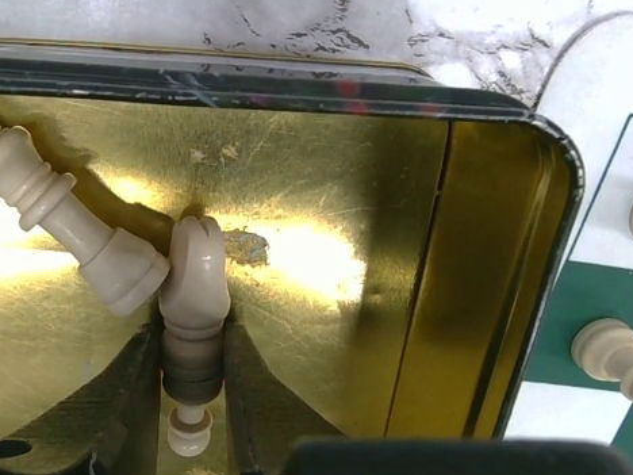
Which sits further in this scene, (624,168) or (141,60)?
(624,168)

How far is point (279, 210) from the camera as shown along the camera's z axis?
5.57 inches

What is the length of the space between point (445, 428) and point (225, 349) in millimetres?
49

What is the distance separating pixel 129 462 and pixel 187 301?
0.06 meters

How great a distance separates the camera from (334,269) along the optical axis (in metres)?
0.15

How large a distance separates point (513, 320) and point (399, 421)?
0.06 m

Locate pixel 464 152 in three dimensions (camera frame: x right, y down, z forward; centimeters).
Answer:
(3.2, -1.9, 13.7)

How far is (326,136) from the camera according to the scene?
5.37 inches

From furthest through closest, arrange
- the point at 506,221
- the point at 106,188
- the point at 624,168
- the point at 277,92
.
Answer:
1. the point at 624,168
2. the point at 106,188
3. the point at 506,221
4. the point at 277,92

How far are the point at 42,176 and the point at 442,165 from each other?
0.296 feet

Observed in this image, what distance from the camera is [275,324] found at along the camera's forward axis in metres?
0.15

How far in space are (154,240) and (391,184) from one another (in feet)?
0.19

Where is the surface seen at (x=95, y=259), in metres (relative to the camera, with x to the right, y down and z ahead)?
(-0.047, 0.005, 0.120)

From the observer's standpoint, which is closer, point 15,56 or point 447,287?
point 15,56

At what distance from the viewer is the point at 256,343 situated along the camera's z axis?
0.15 m

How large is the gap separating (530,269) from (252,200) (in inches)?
2.51

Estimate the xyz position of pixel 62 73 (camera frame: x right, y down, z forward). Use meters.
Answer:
(-0.036, -0.024, 0.080)

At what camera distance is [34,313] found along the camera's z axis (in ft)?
0.46

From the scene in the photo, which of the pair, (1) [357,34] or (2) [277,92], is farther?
(1) [357,34]

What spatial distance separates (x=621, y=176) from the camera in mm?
156

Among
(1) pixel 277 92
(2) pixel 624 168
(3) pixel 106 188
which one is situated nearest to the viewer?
(1) pixel 277 92

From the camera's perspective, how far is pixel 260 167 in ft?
0.45

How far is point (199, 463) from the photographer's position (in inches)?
6.49
